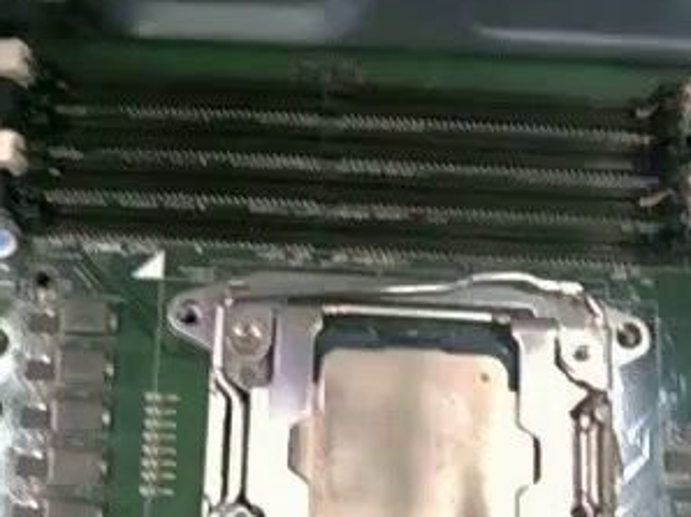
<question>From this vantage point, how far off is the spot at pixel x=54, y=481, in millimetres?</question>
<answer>That's 181 mm.</answer>
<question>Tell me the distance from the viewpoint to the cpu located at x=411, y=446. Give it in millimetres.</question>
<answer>Maybe 187 mm.</answer>
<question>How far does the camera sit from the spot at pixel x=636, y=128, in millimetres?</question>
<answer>Looks like 215 mm.</answer>
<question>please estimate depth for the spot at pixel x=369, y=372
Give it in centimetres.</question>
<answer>Roughly 19.0 cm from the viewpoint.</answer>
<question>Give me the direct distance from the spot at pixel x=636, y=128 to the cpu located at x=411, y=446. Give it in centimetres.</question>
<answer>roughly 8.8 cm</answer>
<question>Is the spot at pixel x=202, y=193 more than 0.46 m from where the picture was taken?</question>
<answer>no</answer>
